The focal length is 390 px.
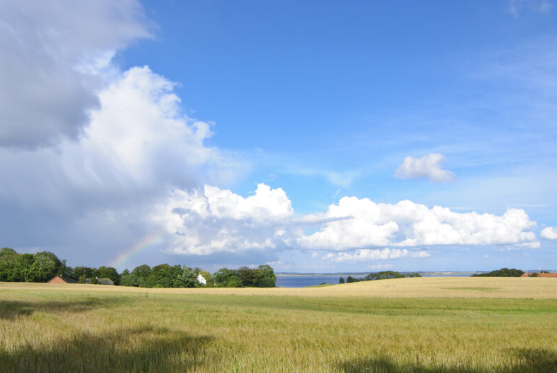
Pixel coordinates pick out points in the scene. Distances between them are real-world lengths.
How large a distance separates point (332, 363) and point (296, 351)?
1621mm

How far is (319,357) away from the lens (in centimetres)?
840

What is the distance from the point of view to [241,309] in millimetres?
28812

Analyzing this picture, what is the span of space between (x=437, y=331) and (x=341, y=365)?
32.5 feet

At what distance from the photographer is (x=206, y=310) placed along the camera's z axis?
26.7 meters

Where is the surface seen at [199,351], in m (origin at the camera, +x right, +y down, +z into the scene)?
(-1.93, 4.05, 9.23)

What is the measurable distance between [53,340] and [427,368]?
9.33 metres

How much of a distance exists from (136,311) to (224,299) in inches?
1099

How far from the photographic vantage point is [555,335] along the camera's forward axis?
13.6 metres

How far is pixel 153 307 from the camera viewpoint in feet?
95.1

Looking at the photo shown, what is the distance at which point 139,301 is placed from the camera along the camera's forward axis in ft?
122

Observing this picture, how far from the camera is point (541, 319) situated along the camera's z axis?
2336cm

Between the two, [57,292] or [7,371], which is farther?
[57,292]

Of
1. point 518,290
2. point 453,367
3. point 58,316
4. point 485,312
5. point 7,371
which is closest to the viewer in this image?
point 7,371

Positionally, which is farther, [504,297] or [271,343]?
[504,297]

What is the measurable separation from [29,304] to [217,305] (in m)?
14.8

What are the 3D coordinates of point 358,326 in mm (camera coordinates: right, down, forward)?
(3641, 6476, 17687)

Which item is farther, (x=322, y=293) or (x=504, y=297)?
(x=322, y=293)

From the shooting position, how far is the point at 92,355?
8131 mm

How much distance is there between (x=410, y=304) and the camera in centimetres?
4583

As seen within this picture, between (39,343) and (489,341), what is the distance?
510 inches

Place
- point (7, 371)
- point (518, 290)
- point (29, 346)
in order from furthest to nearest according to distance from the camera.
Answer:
1. point (518, 290)
2. point (29, 346)
3. point (7, 371)

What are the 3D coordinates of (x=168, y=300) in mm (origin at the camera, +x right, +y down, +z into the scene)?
(-12139, 12736, 41955)
